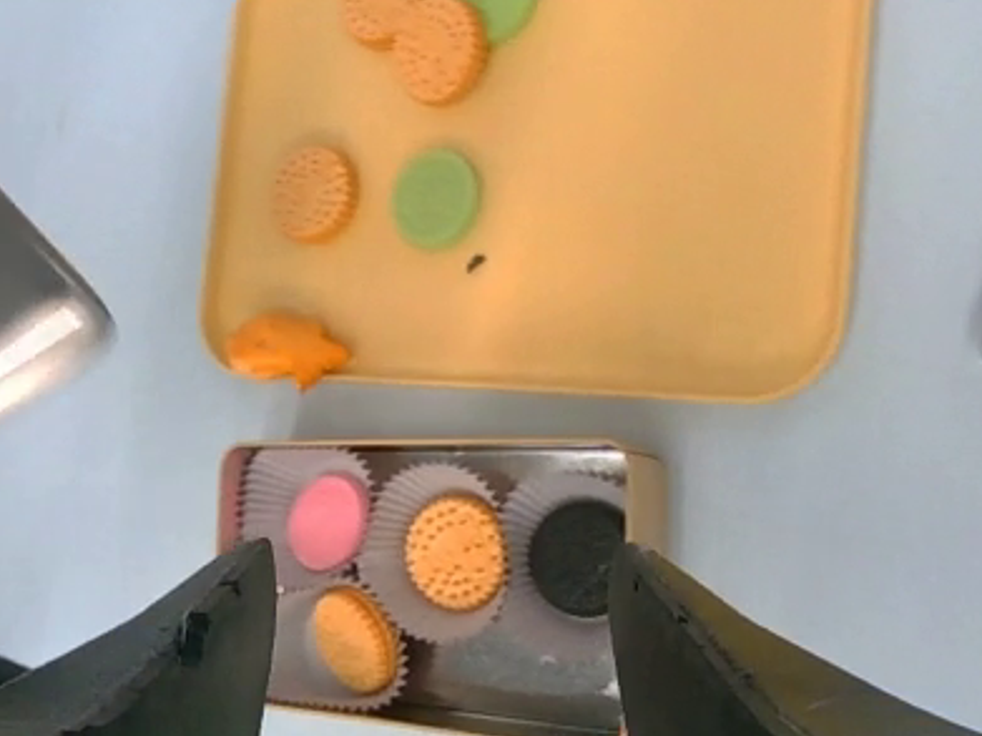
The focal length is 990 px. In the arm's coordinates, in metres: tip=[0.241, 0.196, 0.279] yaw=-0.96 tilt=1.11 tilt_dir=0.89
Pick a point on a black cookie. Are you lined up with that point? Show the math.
Black cookie: at (573, 546)
Going straight down, the gripper lands at: (773, 581)
Error right in the picture: about -0.074 m
Error up in the picture: about 0.015 m
Picture right, in the arm's axes = (cos(yaw), sin(yaw)) = (cos(-0.96), sin(-0.96)) = (0.574, -0.819)
Picture up, in the arm's axes = (-sin(yaw), cos(yaw)) = (0.819, 0.574)
Move = error right * picture right + error up * picture up = -0.074 * (0.574, -0.819) + 0.015 * (0.819, 0.574) = (-0.030, 0.069) m
Goal = tip + move = (0.241, 0.196) + (-0.030, 0.069) = (0.211, 0.265) m
Length of the move = sqrt((-0.030)^2 + 0.069^2) = 0.075 m
Lined up (within 0.02 m)? 0.075 >= 0.02, so no
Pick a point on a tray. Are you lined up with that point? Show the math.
Tray: at (664, 136)
Going straight down, the gripper lands at: (773, 581)
Error right in the picture: about -0.032 m
Error up in the picture: about 0.182 m
Picture right, in the arm's axes = (cos(yaw), sin(yaw)) = (cos(-0.96), sin(-0.96)) = (0.574, -0.819)
Picture up, in the arm's axes = (-sin(yaw), cos(yaw)) = (0.819, 0.574)
Move = error right * picture right + error up * picture up = -0.032 * (0.574, -0.819) + 0.182 * (0.819, 0.574) = (0.131, 0.131) m
Goal = tip + move = (0.241, 0.196) + (0.131, 0.131) = (0.372, 0.327) m
Length of the move = sqrt(0.131^2 + 0.131^2) = 0.185 m
Lined up (within 0.02 m)? 0.185 >= 0.02, so no
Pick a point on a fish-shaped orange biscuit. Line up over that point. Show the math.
Fish-shaped orange biscuit: at (277, 342)
Going straight down, the gripper lands at: (773, 581)
Error right in the picture: about -0.213 m
Error up in the picture: about 0.112 m
Picture right, in the arm's axes = (cos(yaw), sin(yaw)) = (cos(-0.96), sin(-0.96)) = (0.574, -0.819)
Picture up, in the arm's axes = (-sin(yaw), cos(yaw)) = (0.819, 0.574)
Move = error right * picture right + error up * picture up = -0.213 * (0.574, -0.819) + 0.112 * (0.819, 0.574) = (-0.031, 0.239) m
Goal = tip + move = (0.241, 0.196) + (-0.031, 0.239) = (0.210, 0.435) m
Length of the move = sqrt((-0.031)^2 + 0.239^2) = 0.241 m
Lined up before moving (within 0.02 m)? 0.241 >= 0.02, so no
